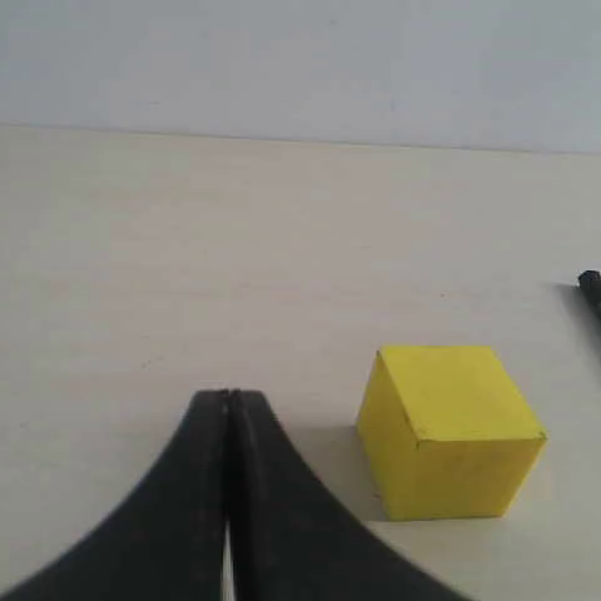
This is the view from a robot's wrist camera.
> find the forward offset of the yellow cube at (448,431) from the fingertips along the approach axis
12.7 cm.
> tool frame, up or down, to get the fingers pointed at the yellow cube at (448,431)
Down.
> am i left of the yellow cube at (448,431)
Yes.
